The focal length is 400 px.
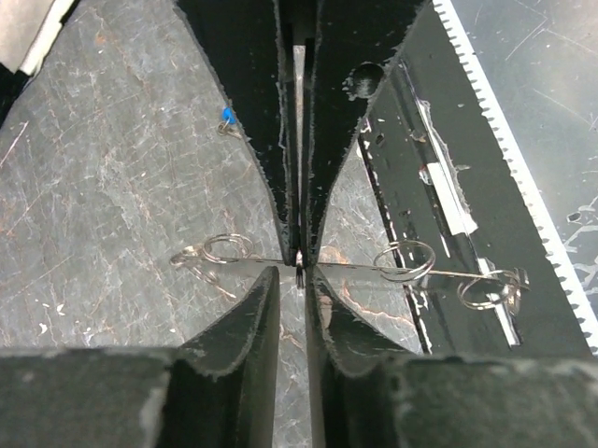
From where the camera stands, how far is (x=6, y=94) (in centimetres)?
48.0

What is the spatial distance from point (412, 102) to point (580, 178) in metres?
0.159

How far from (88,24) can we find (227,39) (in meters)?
0.547

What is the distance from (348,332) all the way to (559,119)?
0.366m

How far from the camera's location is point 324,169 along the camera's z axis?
0.111 meters

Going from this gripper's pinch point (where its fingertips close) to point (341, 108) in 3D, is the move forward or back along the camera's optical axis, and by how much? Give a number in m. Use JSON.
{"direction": "back", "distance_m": 0.053}

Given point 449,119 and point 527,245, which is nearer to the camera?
point 527,245

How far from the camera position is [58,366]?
0.109 feet

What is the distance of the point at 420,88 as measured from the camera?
39.2 cm

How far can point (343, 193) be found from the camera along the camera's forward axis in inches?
14.88

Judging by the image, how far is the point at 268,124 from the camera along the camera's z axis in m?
0.100

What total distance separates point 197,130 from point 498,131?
0.297 meters

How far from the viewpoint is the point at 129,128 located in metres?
0.450

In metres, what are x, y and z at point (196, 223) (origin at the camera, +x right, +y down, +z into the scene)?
(-0.101, 0.000, 0.399)

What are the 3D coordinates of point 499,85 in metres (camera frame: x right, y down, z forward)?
(0.188, -0.130, 0.377)

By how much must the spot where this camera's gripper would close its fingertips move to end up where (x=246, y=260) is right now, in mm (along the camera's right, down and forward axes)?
(-46, 15, 226)

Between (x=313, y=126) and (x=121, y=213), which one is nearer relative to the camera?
(x=313, y=126)

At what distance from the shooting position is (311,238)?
0.133m

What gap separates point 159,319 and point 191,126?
20.4cm

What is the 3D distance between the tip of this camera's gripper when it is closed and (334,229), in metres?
0.224

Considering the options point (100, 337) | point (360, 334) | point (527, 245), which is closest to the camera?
point (360, 334)

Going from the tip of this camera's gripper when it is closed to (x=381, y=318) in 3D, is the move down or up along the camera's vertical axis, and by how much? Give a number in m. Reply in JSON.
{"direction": "down", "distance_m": 0.061}

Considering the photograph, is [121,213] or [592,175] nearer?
[592,175]

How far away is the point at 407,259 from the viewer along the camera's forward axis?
1.147ft

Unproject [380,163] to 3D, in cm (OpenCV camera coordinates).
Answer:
(7.6, -5.6, 38.0)

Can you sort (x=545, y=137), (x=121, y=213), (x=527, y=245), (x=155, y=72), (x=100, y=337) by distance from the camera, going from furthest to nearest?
1. (x=155, y=72)
2. (x=121, y=213)
3. (x=100, y=337)
4. (x=545, y=137)
5. (x=527, y=245)

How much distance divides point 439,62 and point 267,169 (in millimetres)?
351
